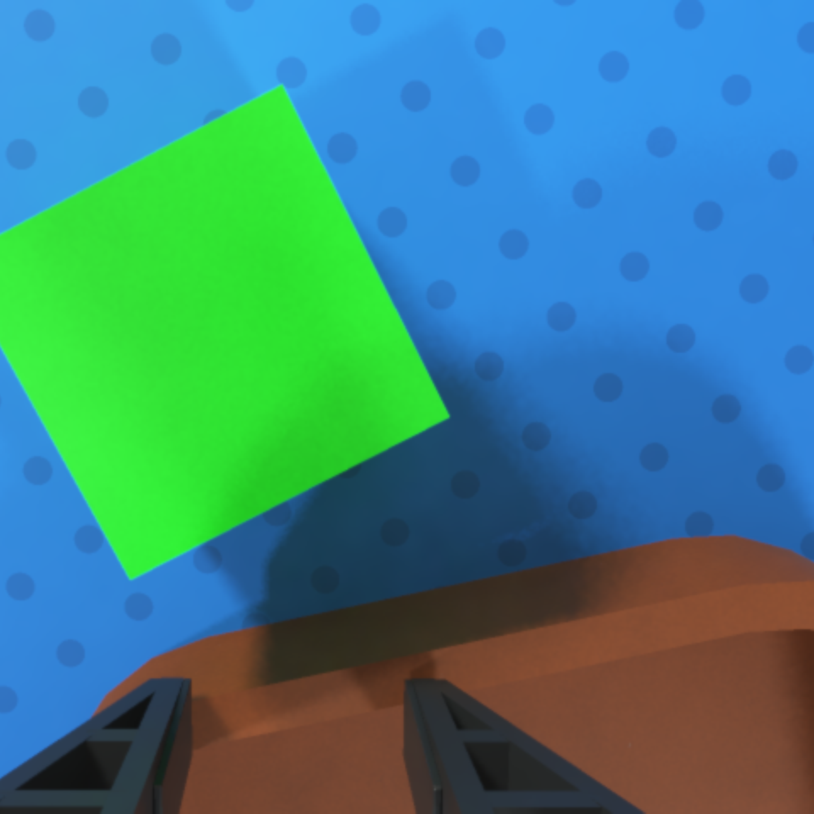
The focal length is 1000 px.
Operator: What's the depth to the block? Tell me briefly.
Robot: The block has a depth from the camera of 12.6cm.
Operator: What's the depth to pixel [614, 219]? Tell me briefly.
Robot: Pixel [614, 219] has a depth from the camera of 17.0cm.
Operator: What's the depth to pixel [116, 21]? Tell me briefly.
Robot: Pixel [116, 21] has a depth from the camera of 16.5cm.
Operator: What's the depth to pixel [16, 457]? Tell me briefly.
Robot: Pixel [16, 457] has a depth from the camera of 17.4cm.
Operator: Is it an upward or downward move in the gripper's image to point at the block? Tell me briefly.
Robot: Seen from the hand camera, aiming at the block calls for a shift up.
Operator: Does the ray from the fingers go within 3cm of pixel [16, 457]?
Robot: no
